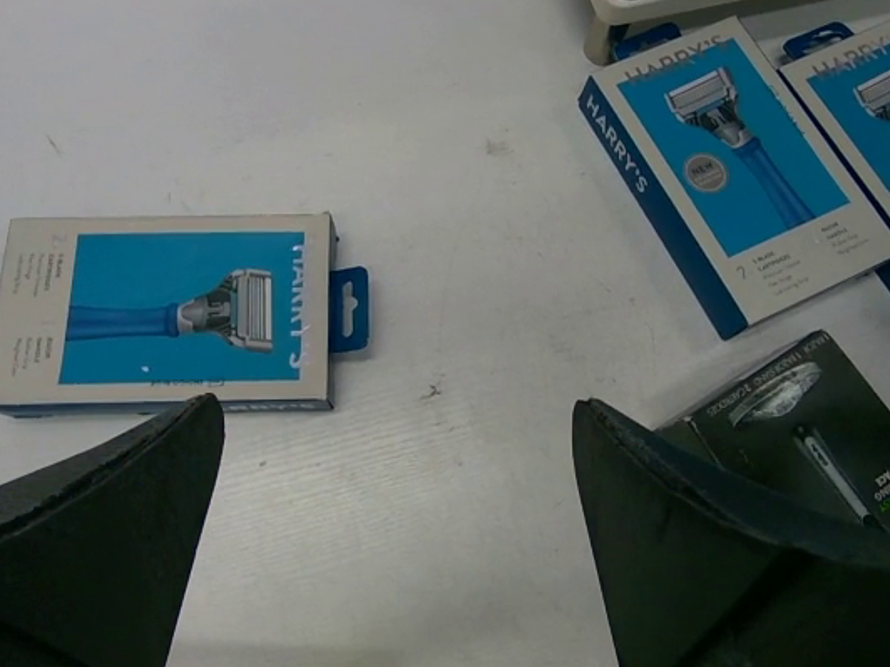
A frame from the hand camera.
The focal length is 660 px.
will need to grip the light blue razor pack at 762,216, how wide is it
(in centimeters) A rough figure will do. Roughly 12 centimeters
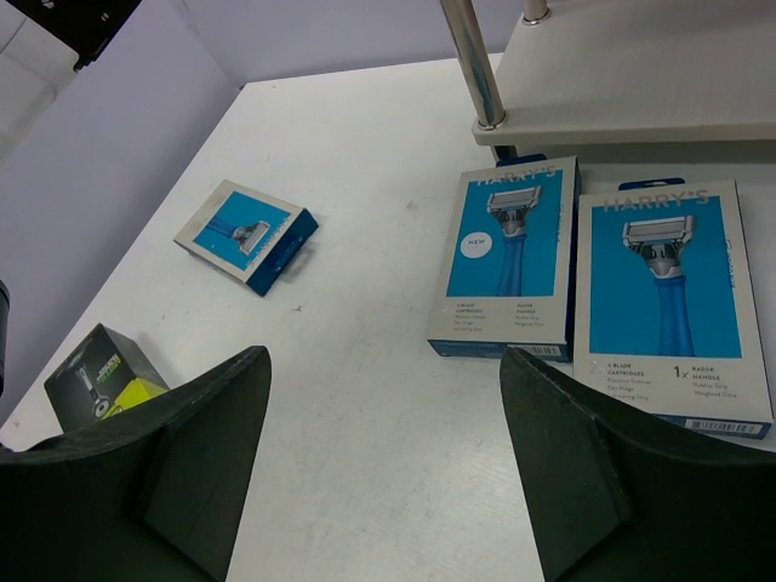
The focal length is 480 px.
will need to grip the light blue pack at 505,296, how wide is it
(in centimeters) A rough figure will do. Roughly 11 centimeters
